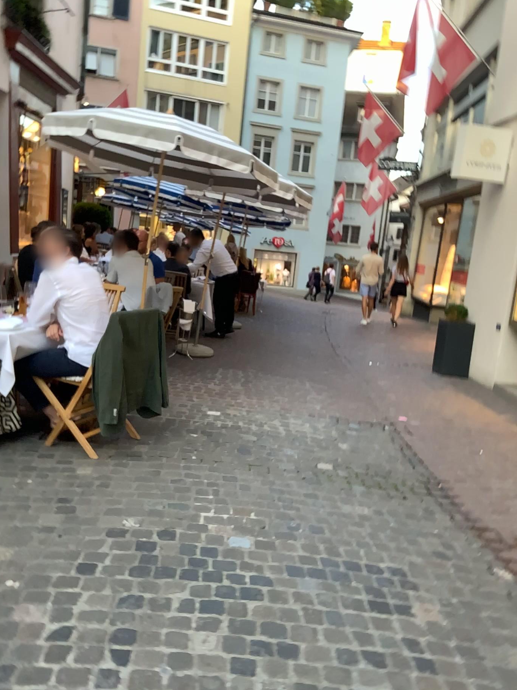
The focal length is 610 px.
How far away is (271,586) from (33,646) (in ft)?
3.03

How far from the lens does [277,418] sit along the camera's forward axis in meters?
4.86

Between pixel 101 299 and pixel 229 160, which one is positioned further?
pixel 229 160

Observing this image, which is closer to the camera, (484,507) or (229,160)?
(484,507)

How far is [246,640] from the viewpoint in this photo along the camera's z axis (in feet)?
6.94

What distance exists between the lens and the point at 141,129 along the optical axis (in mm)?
4237

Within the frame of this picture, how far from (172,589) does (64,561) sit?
470 mm

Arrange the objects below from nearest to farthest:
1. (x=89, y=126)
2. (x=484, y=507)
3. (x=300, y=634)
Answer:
(x=300, y=634)
(x=484, y=507)
(x=89, y=126)

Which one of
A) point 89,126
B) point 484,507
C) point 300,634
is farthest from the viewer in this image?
point 89,126

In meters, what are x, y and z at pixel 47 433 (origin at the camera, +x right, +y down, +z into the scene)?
(-1.31, 0.55, 3.79)

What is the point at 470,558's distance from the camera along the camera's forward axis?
302 centimetres

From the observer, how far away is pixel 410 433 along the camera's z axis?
498 centimetres

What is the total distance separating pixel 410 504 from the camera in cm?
357

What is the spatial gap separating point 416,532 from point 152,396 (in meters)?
1.86

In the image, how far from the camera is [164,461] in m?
3.64

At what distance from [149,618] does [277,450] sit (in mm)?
2060

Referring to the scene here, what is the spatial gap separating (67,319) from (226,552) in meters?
1.82

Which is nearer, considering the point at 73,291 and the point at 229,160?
the point at 73,291

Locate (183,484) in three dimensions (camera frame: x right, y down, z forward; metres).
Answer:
(-0.41, 0.76, 3.34)

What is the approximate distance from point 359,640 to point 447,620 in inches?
17.7

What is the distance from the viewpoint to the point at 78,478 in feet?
10.7

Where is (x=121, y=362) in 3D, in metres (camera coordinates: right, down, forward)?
(-0.83, 0.10, 3.68)

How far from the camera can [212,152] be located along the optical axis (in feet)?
14.4
